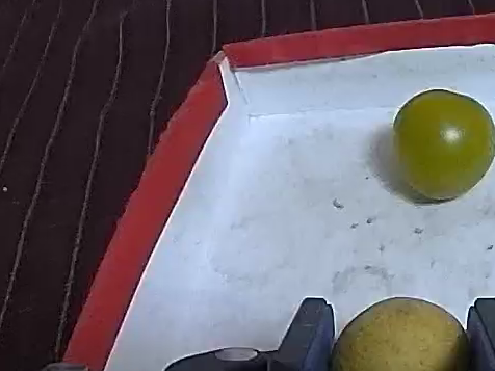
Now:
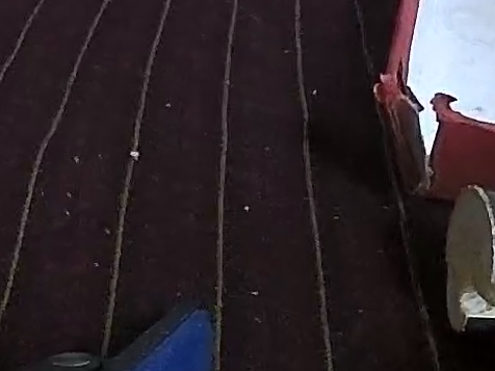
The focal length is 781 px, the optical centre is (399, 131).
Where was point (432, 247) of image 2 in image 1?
out of view
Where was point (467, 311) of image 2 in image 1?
out of view
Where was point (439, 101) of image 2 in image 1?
out of view
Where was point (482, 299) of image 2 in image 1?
out of view
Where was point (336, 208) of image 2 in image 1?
out of view
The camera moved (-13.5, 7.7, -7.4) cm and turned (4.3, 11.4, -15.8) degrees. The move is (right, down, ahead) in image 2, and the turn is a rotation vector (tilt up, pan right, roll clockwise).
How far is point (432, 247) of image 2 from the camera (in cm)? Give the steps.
Match in image 1: out of view, so can't triangulate
Depth ≈ 20.1 cm
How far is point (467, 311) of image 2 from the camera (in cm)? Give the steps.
Match in image 1: out of view, so can't triangulate
Depth ≈ 17.0 cm
